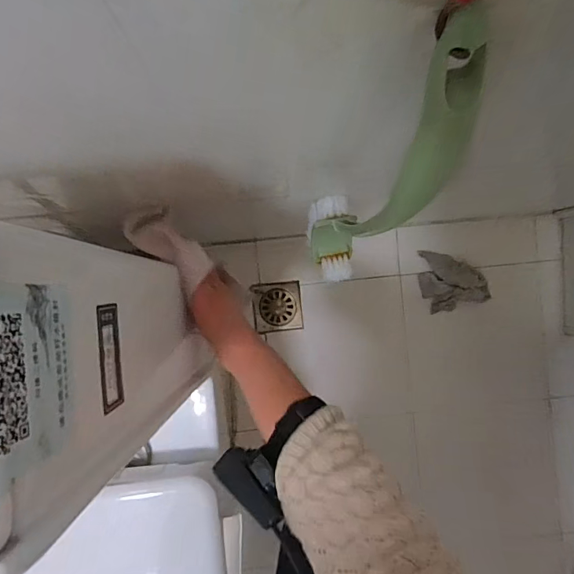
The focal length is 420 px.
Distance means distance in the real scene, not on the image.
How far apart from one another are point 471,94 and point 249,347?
11.61 inches

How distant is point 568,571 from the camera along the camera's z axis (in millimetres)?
891

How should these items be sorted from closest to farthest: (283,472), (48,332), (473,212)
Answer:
1. (48,332)
2. (283,472)
3. (473,212)

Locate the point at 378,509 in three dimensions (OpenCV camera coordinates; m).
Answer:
(0.065, 0.159, 0.296)

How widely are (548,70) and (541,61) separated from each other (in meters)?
0.024

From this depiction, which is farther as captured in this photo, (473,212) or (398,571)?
(473,212)

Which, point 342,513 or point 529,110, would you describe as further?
point 529,110

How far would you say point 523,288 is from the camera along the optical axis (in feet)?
3.036

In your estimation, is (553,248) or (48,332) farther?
(553,248)

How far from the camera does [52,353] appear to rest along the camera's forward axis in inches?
7.01

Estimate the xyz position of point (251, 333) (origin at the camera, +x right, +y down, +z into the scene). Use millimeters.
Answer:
(-35, 46, 405)

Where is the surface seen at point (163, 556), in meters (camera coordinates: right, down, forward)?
(-0.207, 0.455, 0.702)

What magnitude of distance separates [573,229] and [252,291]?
67.8 centimetres

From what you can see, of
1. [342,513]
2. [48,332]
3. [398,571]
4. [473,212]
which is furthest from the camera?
[473,212]

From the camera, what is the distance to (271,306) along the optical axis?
893 mm

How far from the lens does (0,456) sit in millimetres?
135

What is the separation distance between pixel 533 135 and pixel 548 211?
0.161 meters

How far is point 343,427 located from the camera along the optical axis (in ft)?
1.115

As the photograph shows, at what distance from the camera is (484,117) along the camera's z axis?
922mm

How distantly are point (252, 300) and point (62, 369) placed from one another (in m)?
0.702

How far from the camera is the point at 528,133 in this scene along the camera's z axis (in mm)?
883

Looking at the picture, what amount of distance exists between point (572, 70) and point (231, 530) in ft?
3.209

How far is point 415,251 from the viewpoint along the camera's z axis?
0.902 meters
